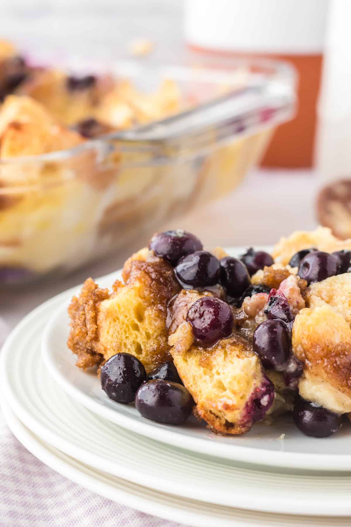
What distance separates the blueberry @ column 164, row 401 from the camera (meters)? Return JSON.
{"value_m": 0.242}
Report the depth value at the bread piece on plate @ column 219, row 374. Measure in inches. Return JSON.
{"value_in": 9.6}
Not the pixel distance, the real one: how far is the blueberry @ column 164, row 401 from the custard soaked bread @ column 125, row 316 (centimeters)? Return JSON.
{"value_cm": 3.4}
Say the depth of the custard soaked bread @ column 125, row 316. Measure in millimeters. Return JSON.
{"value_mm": 267}
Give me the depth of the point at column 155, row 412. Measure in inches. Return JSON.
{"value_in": 9.5}
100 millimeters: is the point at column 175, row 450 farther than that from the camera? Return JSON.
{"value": true}
